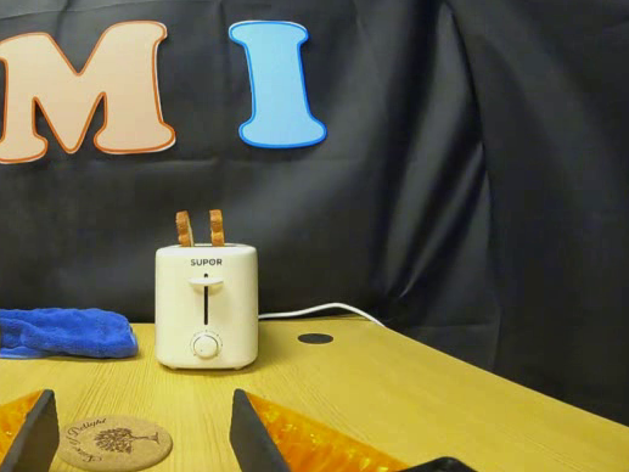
point-to-point distance the cream toaster seen at (206, 304)–pixel (375, 413) (m):
0.25
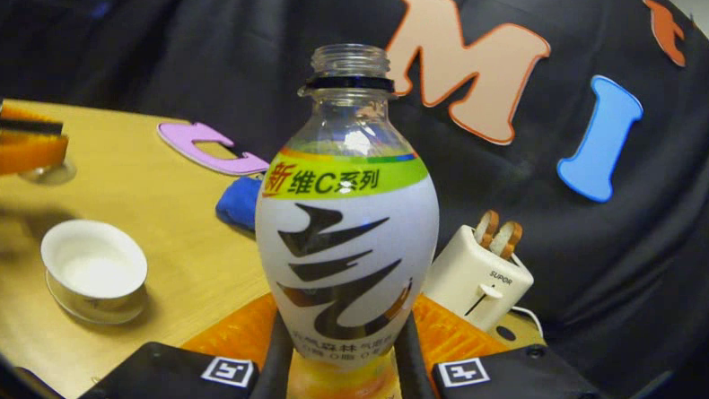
point-to-point distance pixel (328, 287)–pixel (527, 111) (m):
0.62
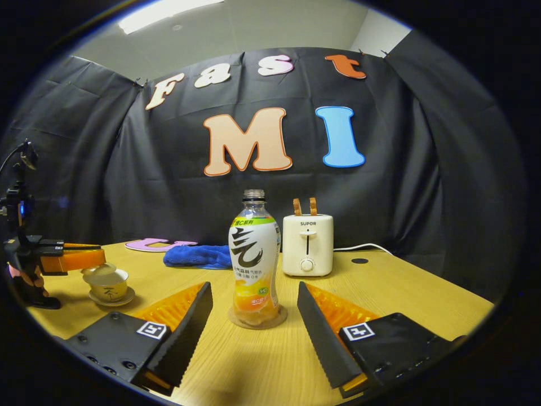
point-to-point distance pixel (304, 136)–pixel (382, 124) (m):
0.38
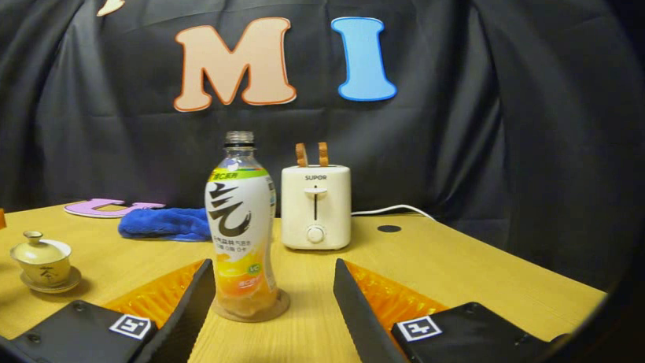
point-to-point distance pixel (345, 66)–pixel (327, 250) (m):
0.59
